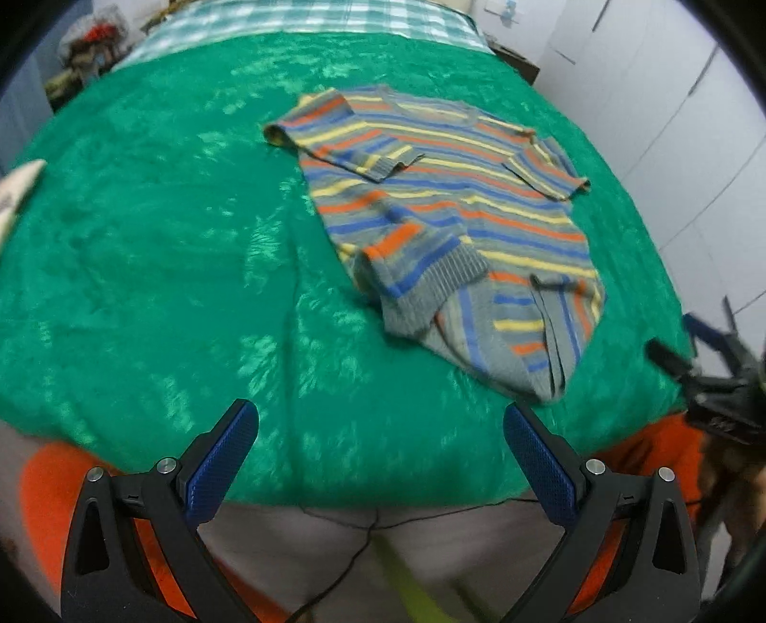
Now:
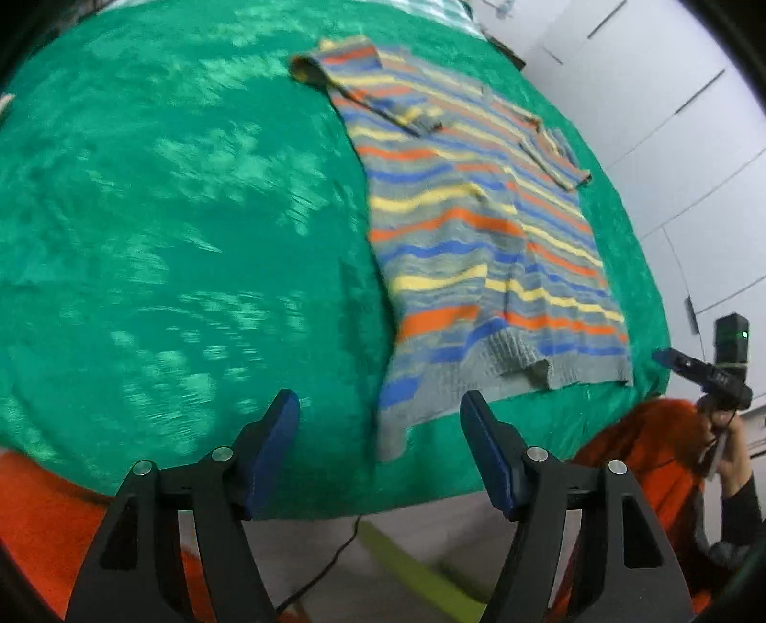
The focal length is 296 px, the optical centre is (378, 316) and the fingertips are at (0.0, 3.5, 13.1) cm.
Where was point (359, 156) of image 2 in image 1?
[320, 214]
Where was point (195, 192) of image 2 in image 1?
[189, 262]
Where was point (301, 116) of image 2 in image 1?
[271, 183]
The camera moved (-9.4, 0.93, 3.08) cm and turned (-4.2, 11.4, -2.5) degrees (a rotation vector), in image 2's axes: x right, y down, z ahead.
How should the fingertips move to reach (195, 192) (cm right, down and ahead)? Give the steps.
Same point in image 1: (189, 262)
Lens distortion: too large to triangulate
Estimated depth: about 16.1 cm
Right of the camera: about -12.6 cm
Down from the camera: about -8.5 cm
Offset = (right, down, depth) - fingertips = (-12.6, -8.5, 16.1) - (0.0, 3.5, 13.1) = (-12.6, -12.0, 3.0) cm
Would the fingertips close on that exact spot? no
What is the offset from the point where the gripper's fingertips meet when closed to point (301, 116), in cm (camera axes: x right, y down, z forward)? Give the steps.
Same point in image 1: (271, 183)
Lens distortion: noticeable, but triangulation still works here
With the camera's turn undone = (271, 183) rotated by (4.2, -11.4, 2.5) degrees = (200, 134)
Parallax in x = 200 - 301 = -101 px
Pixels from centre = 200 - 378 = -178 px
Depth = (focal length * move right - pixels from centre * move ahead) / parallax = (296 * (-9.4) - (-178) * 3.08) / (-101) = (-2782.4 - (-548.24)) / (-101) = -2234.16 / (-101) = 22.1 cm
Right of the camera: about -7.1 cm
Down from the camera: about -18.4 cm
Offset = (right, down, depth) - fingertips = (-7.1, -18.4, 22.1) - (0.0, 3.5, 13.1) = (-7.1, -21.9, 9.0) cm
Would the fingertips close on that exact spot? no
